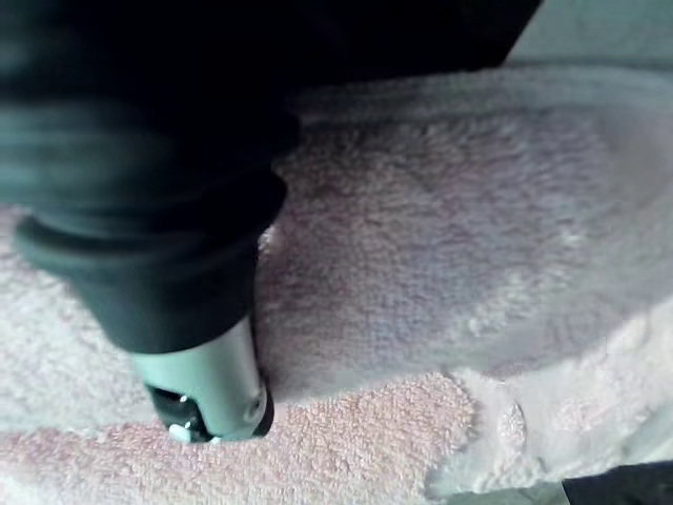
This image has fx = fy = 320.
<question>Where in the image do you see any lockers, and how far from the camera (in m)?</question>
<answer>I'd need a view that shows the lockers, and this one doesn't.</answer>
